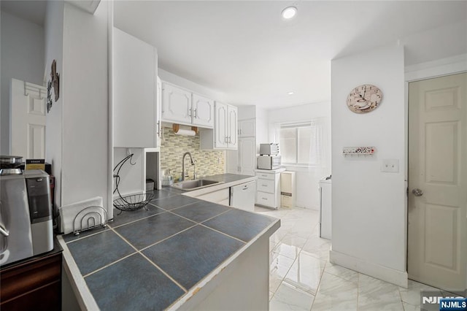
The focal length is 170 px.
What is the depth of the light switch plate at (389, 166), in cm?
175.3
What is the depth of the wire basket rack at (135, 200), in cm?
141.8
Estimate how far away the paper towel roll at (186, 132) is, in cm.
243.3
